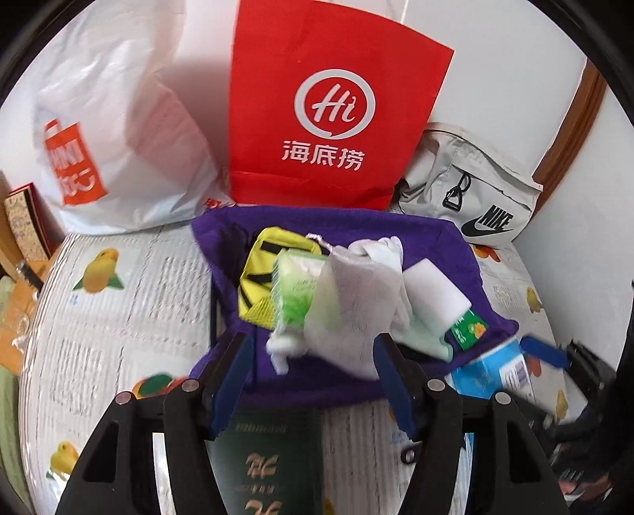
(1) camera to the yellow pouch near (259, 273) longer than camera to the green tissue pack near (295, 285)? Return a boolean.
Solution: true
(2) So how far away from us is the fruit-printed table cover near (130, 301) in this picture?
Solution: around 20.5 cm
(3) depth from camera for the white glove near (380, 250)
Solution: around 24.5 cm
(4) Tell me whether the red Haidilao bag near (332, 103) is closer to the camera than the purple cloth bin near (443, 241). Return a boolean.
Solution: true
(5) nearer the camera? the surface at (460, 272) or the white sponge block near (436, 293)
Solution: the white sponge block near (436, 293)
